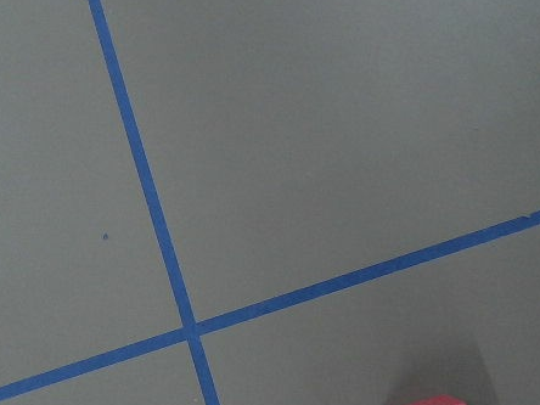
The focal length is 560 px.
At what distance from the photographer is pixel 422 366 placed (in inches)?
16.38

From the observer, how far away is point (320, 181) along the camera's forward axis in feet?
1.467

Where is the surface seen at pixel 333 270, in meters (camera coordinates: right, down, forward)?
(0.049, 0.052, 0.432)

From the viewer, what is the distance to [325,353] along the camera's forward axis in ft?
1.376

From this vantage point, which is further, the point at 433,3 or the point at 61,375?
the point at 433,3

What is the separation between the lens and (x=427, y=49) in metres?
0.468

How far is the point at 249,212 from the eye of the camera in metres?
0.443

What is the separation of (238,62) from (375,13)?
0.119 metres

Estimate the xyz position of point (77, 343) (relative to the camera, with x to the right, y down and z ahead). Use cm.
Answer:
(-14.8, 10.9, 42.5)

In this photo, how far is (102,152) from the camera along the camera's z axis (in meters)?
0.456

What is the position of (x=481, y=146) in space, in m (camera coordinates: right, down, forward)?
(0.164, -0.043, 0.450)

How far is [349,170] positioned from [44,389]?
0.289 meters

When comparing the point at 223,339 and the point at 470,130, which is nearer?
the point at 223,339

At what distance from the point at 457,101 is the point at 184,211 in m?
0.234

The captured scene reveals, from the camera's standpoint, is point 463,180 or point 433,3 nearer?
point 463,180

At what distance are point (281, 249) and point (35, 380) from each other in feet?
0.698

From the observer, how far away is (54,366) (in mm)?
421

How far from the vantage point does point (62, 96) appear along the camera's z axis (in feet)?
1.534

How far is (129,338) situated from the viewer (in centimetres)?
42.5

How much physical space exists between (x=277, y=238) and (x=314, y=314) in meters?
0.064

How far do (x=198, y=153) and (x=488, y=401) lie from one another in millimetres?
286
